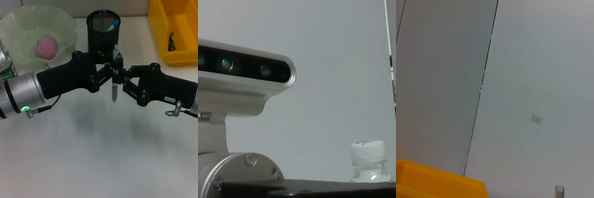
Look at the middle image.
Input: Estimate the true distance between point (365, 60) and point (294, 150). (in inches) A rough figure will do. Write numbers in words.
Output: Eight inches.
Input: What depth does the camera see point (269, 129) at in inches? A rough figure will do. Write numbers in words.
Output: Thirty-two inches.
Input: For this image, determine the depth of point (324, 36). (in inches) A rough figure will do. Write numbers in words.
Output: Thirty-three inches.
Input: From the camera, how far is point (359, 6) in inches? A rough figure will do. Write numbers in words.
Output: Thirty-four inches.
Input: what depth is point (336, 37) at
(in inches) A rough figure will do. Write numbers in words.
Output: Thirty-three inches.
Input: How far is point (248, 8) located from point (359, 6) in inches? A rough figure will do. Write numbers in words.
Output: Eight inches.
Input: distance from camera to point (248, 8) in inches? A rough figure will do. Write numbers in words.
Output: Thirty-two inches.
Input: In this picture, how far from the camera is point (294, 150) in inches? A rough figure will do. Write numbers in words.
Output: Thirty-three inches.
